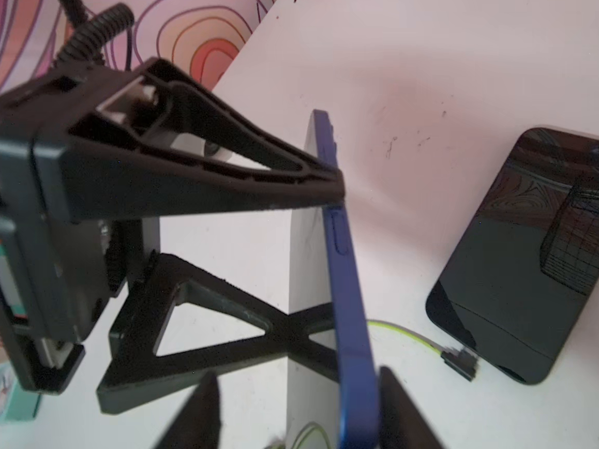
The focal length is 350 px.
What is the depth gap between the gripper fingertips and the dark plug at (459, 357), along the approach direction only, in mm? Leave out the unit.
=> 85
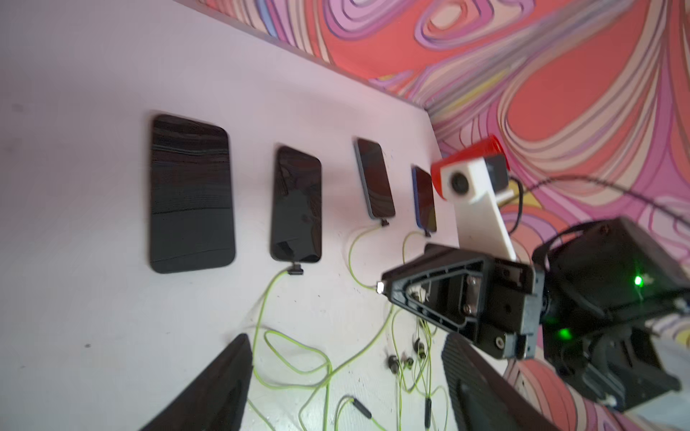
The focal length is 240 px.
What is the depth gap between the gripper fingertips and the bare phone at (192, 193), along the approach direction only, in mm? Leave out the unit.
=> 160
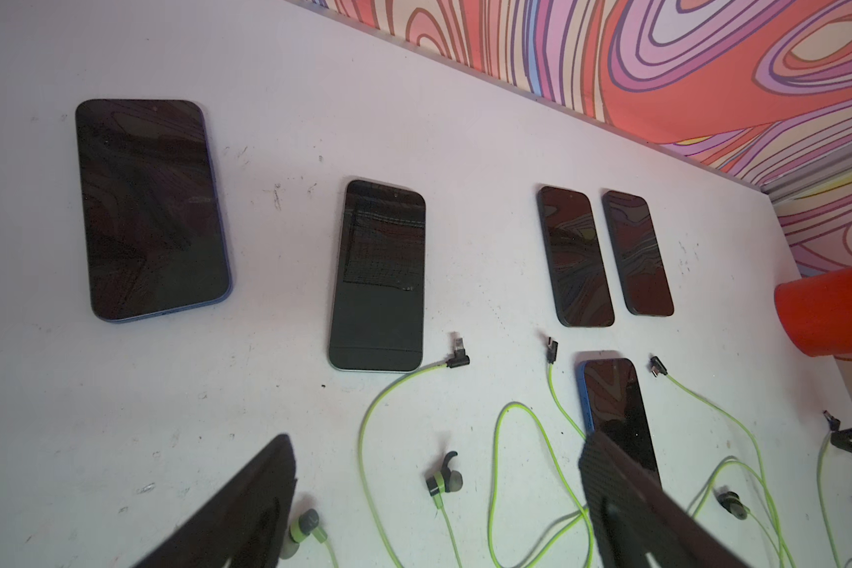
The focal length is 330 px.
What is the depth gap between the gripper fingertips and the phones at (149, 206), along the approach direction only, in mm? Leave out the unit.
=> 150
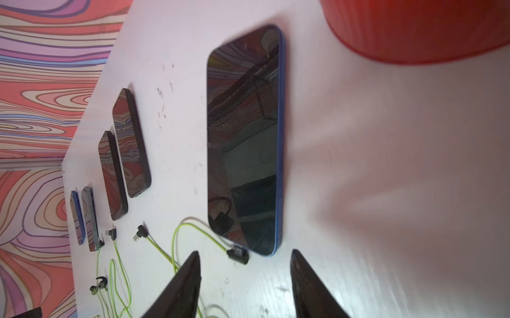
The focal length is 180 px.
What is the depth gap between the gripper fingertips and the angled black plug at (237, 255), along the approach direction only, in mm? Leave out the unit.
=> 41
